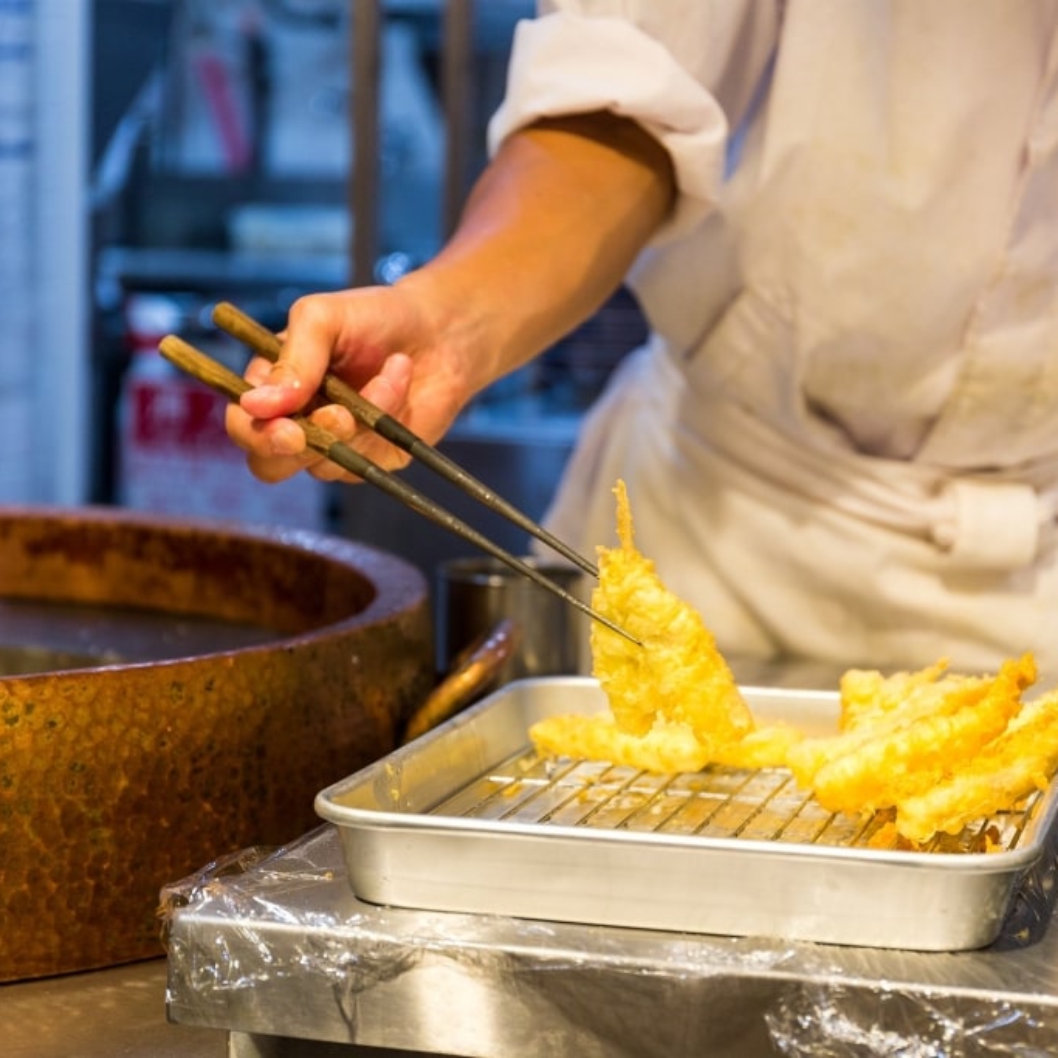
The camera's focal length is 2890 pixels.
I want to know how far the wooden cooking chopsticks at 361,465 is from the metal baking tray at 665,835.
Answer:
Looks like 0.9 feet.
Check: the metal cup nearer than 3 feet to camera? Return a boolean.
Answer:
false
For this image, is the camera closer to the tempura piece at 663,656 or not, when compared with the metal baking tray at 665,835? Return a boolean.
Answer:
false
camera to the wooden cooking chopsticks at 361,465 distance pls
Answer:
The depth is 4.6 feet.
